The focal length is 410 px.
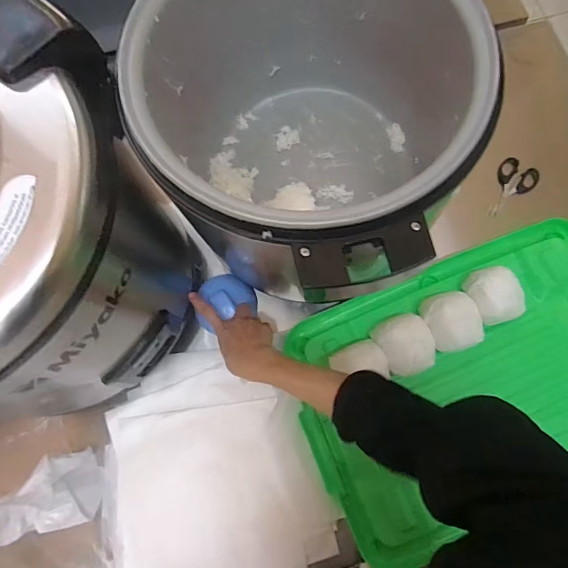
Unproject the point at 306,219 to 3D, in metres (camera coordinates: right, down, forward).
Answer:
(0.022, -0.059, 0.367)

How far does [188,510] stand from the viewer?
1.947 feet

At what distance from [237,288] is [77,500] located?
36.3 centimetres

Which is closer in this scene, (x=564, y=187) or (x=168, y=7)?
(x=168, y=7)

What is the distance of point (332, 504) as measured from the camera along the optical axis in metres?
0.55

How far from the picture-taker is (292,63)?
585 millimetres

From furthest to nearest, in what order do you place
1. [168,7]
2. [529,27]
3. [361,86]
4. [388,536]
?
[529,27], [361,86], [388,536], [168,7]

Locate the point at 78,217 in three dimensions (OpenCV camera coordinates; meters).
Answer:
(-0.165, -0.054, 0.347)

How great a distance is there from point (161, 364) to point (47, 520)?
23.8 cm

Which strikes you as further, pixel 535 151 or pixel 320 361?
pixel 535 151

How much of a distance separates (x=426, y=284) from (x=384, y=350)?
0.14 metres

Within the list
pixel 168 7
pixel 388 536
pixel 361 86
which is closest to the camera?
pixel 168 7

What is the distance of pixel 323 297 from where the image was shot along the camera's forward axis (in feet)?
1.72

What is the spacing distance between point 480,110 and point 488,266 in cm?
32.4

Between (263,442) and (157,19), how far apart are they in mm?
536

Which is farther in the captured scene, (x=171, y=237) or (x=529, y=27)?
(x=529, y=27)

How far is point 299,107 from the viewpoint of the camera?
62.7cm

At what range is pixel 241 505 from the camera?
58.5 centimetres

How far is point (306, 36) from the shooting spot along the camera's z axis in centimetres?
54.9

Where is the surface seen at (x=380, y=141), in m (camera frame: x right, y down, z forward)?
(0.149, -0.216, 0.598)

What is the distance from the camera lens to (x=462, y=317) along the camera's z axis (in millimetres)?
564

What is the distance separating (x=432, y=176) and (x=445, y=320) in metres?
0.29

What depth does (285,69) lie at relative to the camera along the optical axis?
23.34 inches
